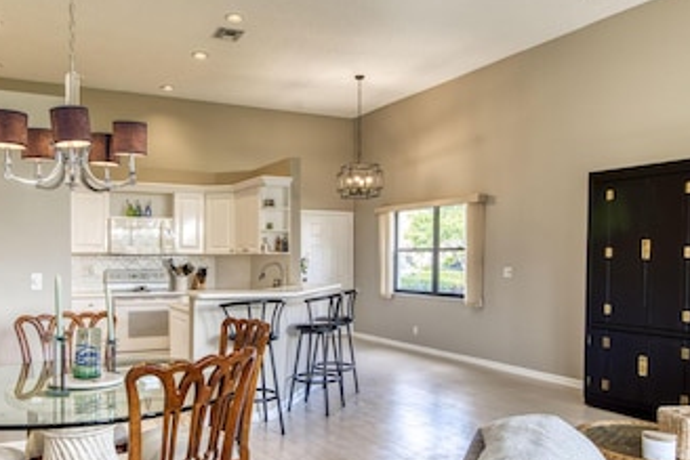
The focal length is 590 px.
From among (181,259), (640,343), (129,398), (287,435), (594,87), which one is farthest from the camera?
(181,259)

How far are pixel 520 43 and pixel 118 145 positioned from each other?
5032mm

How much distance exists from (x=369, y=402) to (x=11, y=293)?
320cm

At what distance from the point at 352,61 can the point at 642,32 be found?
288 cm

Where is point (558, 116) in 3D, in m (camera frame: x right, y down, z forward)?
(2.17, -1.17, 6.51)

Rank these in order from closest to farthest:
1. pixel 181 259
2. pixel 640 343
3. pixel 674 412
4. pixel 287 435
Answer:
pixel 674 412 < pixel 287 435 < pixel 640 343 < pixel 181 259

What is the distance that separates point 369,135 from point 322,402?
5117 millimetres

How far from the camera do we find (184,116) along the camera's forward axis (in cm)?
819

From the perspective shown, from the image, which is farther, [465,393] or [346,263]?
[346,263]

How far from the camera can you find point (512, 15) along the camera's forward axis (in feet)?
19.2

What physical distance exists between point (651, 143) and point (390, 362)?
366 centimetres

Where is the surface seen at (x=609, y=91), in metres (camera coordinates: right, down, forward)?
(2.47, -1.31, 6.05)

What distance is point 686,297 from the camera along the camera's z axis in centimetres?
481

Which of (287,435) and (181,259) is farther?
(181,259)

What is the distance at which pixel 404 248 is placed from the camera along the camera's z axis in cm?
871

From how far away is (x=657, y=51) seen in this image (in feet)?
18.6

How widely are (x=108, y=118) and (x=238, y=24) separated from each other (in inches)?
114

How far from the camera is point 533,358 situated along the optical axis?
6.66 meters

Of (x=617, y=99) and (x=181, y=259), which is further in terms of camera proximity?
(x=181, y=259)

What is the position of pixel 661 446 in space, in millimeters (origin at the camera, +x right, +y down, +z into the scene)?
(1221, 855, 2450)

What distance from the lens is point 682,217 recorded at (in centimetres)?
486

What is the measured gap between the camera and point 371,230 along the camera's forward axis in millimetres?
9226

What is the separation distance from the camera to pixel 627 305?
524 centimetres
